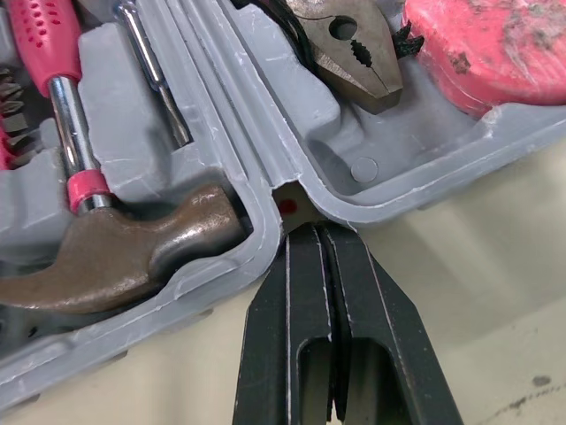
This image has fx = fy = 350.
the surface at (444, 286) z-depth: 0.10 meters
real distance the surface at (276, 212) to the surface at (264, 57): 0.05 meters
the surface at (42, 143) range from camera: 0.11 meters
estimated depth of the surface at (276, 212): 0.09 meters
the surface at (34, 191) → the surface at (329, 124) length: 0.09 meters
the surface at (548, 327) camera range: 0.09 meters
